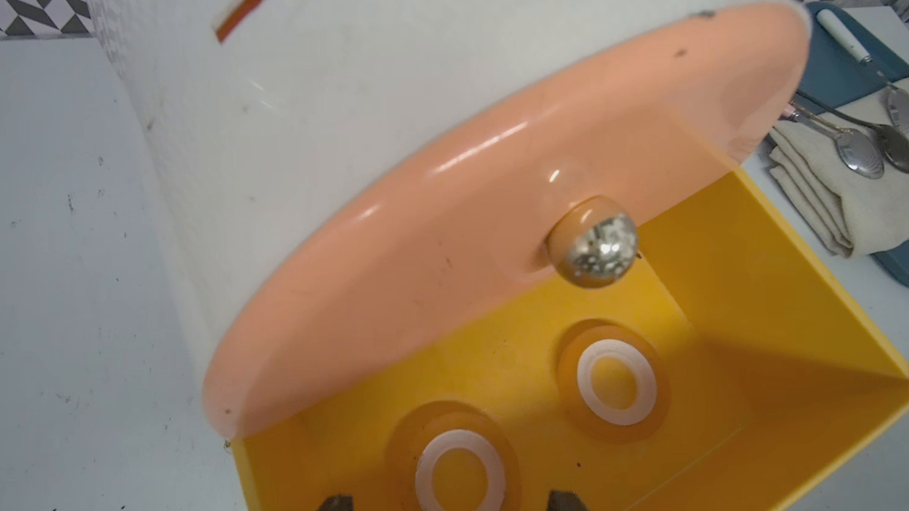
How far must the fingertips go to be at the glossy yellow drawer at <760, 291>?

0.187 m.

